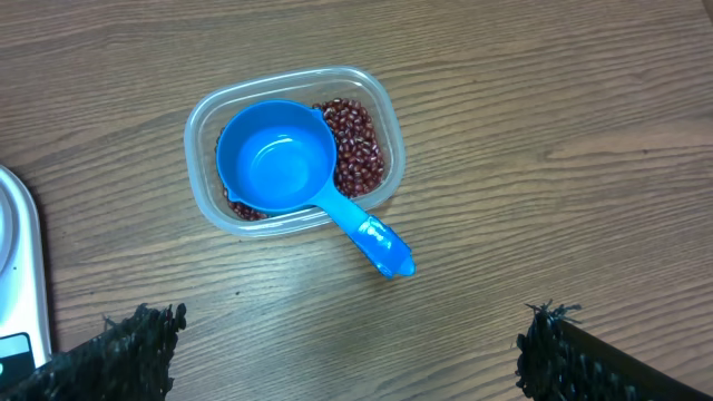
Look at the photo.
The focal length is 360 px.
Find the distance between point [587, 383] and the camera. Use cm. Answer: I'd estimate 7.3 centimetres.
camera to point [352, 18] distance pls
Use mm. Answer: The camera is 376 millimetres from point [352, 18].
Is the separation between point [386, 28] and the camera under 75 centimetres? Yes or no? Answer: Yes
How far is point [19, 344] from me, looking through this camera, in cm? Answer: Roughly 27.4 centimetres from the viewpoint.
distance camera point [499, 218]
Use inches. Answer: 13.9 inches or so.
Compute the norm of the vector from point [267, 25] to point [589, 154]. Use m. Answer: Best guess: 0.358 metres.
